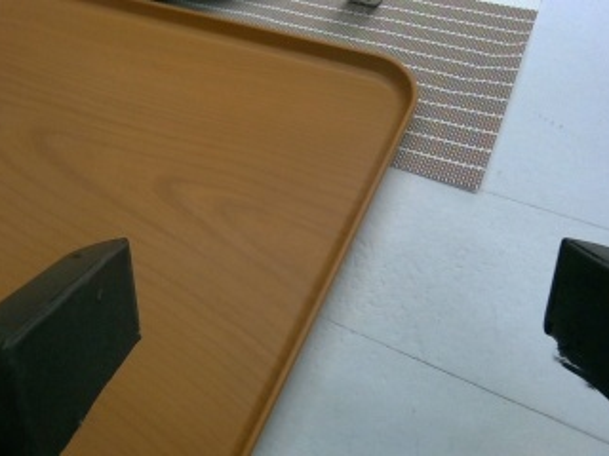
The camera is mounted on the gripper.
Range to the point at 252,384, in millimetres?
170 millimetres

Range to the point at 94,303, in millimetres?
74 millimetres

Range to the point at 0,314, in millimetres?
61 millimetres

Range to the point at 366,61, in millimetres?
246 millimetres

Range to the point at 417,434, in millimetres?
159 millimetres

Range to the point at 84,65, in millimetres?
280 millimetres

